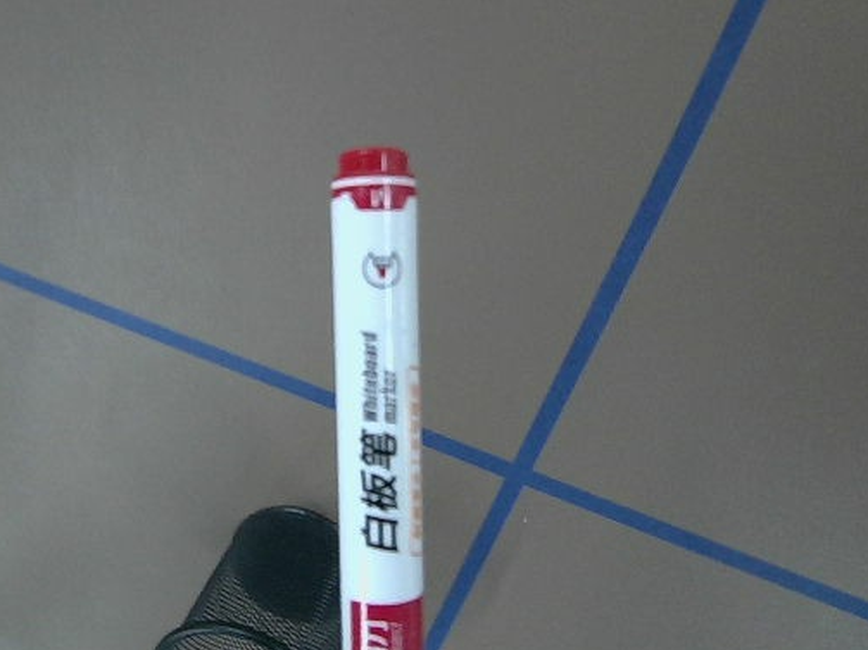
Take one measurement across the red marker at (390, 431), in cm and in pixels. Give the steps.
Physical size ≈ 1.4 cm
Edges: (337, 432), (420, 431)
Apparent size = √((420 - 337)² + (432 - 431)²) = 83 px
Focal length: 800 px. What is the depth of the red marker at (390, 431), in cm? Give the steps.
Distance from the camera = focal length · physical size / apparent size = 800 · 1.4 / 83 = 13.5 cm
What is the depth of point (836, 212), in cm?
32.7
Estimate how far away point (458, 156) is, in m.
0.358
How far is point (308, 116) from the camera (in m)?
0.370
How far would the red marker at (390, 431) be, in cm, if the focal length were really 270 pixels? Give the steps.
Distance from the camera = focal length · physical size / apparent size = 270 · 1.4 / 83 = 4.6 cm
